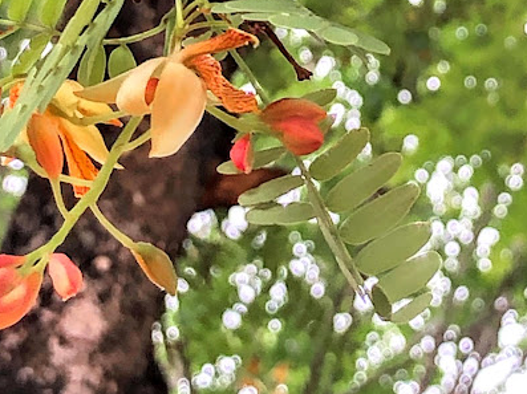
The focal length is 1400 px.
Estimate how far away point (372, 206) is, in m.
0.25
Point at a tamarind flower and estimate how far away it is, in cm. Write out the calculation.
Position in the image: (178, 90)
Opposite edges: (89, 100), (258, 43)
Size in the image = √((258 - 89)² + (100 - 43)²) = 178 px
Physical size ≈ 2.5 cm
Depth = focal length × physical size / size in the image = 1400 × 2.5 / 178 = 19.7 cm
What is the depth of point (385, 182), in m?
0.25
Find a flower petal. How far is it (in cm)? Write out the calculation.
Position in the image: (175, 109)
Opposite edges: (163, 157), (185, 66)
Size in the image = √((185 - 163)² + (157 - 66)²) = 94 px
Physical size ≈ 1.3 cm
Depth = focal length × physical size / size in the image = 1400 × 1.3 / 94 = 19.4 cm
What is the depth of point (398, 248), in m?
0.25
